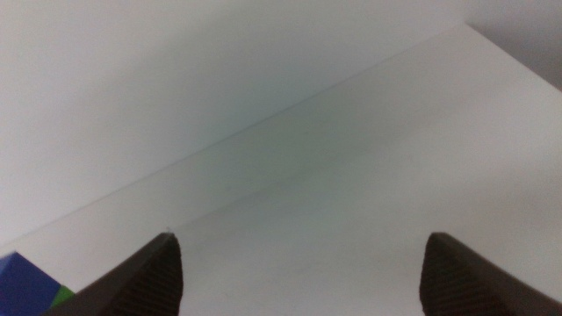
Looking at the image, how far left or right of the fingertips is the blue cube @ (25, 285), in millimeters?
About 208 mm to the left.

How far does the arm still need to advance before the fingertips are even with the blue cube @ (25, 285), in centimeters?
About 15.8 cm along the axis.

